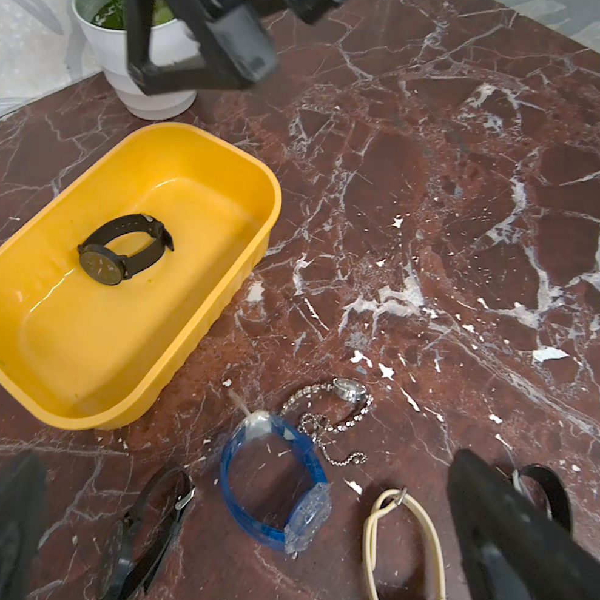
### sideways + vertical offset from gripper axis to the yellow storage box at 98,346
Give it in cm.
left 12.5 cm and down 13.7 cm

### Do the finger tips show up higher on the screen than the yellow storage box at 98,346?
no

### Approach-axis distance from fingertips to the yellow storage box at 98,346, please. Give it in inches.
7.9 in

